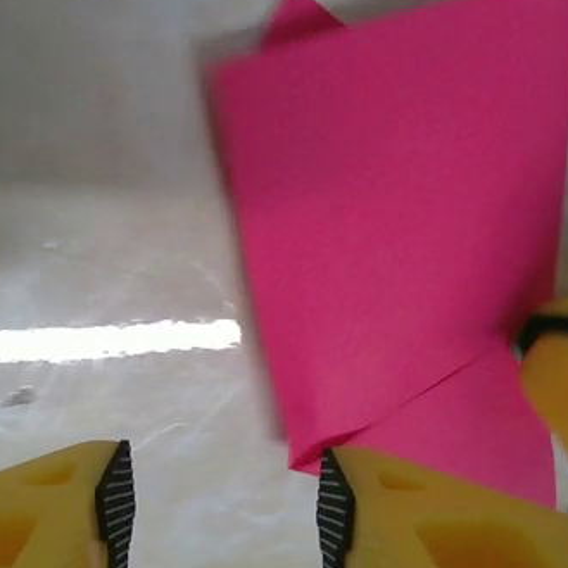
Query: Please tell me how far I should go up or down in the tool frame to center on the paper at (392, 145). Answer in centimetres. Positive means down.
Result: -2.4
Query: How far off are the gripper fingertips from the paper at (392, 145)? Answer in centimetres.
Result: 8.2
